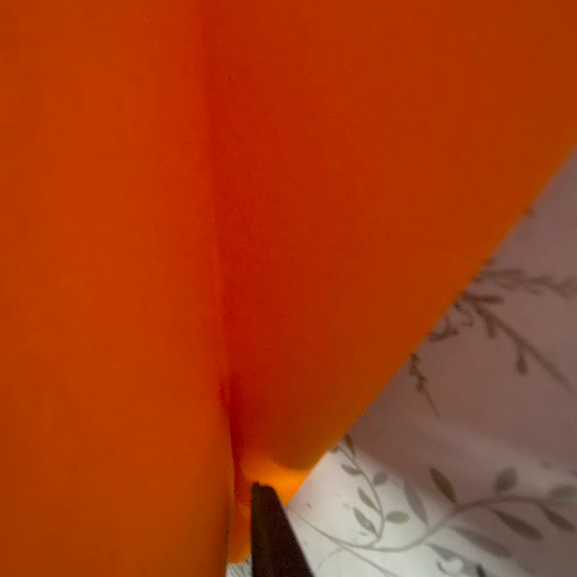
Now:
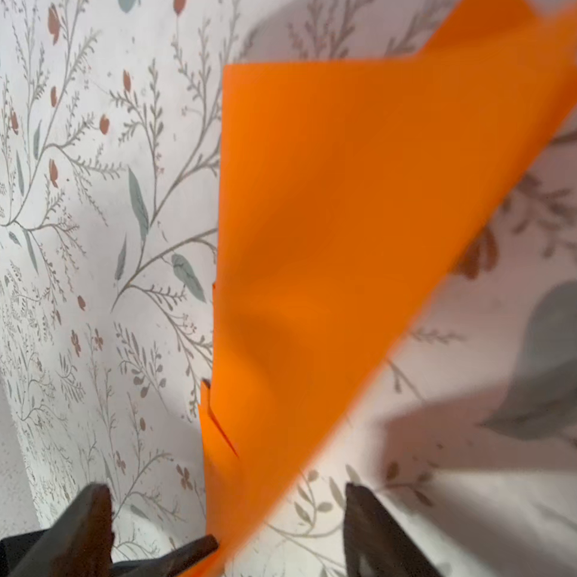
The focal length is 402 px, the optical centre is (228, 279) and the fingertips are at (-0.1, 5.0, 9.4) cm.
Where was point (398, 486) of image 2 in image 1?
[514, 501]
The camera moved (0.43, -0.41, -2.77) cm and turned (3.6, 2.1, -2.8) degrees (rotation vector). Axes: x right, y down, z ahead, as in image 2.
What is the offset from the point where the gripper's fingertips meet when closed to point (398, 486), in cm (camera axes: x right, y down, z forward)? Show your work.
Same point in image 1: (514, 501)
Lens distortion: small
Corrected for the turn = (514, 501) rotated by (-3.6, -2.1, 2.8) degrees = (491, 543)
Disparity in x = 491 − 398 = 93 px
Pixels from centre = 491 − 228 = 263 px
Depth = (focal length × move right − pixels from centre × move ahead) / disparity = (402 × 0.43 − 263 × (-2.77)) / 93 = (172.86 − (-728.51)) / 93 = 901.37 / 93 = 9.7 cm
Right of the camera ≈ 4.1 cm
Down from the camera ≈ 4.7 cm
Offset = (right, down, depth) − fingertips = (4.1, 4.7, 9.7) − (-0.1, 5.0, 9.4) = (4.2, -0.3, 0.3) cm
If I closed now, would that point be between the fingertips? maybe
